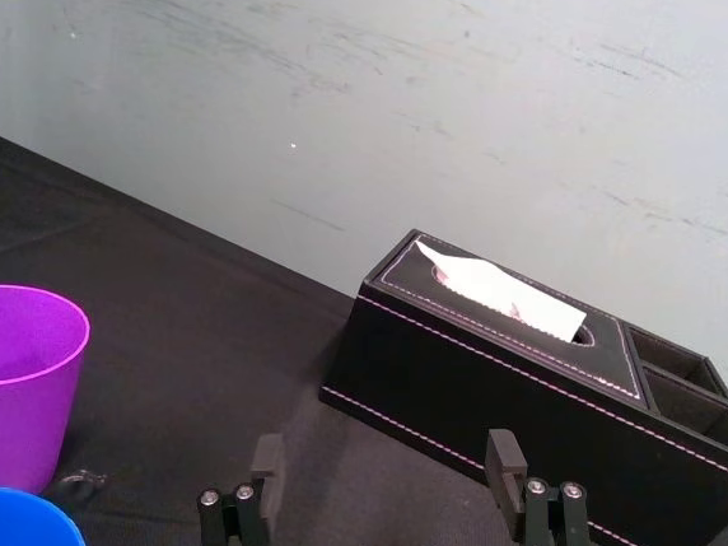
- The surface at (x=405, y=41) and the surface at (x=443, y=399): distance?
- 0.493 meters.
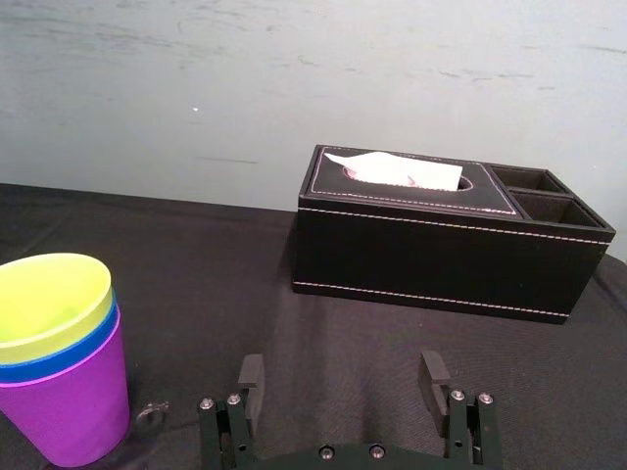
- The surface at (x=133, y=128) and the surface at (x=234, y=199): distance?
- 0.223 meters.
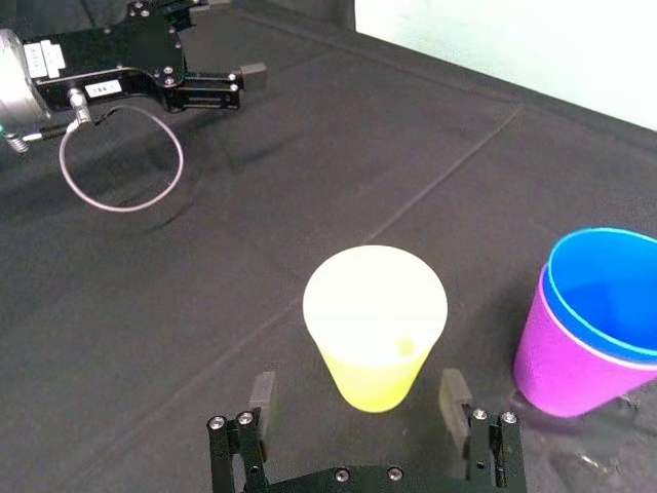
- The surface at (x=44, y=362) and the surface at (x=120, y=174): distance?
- 0.197 meters.
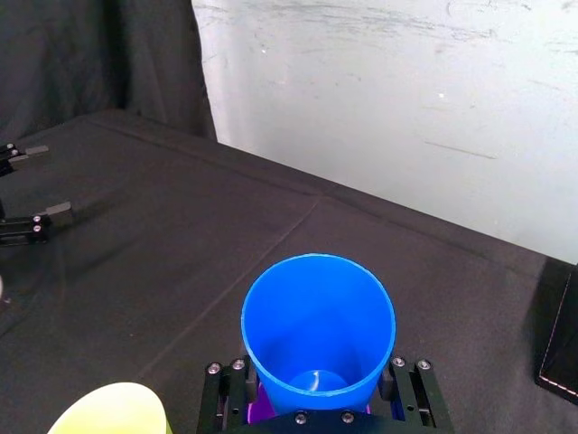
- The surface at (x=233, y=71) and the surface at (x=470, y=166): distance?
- 0.593 meters.
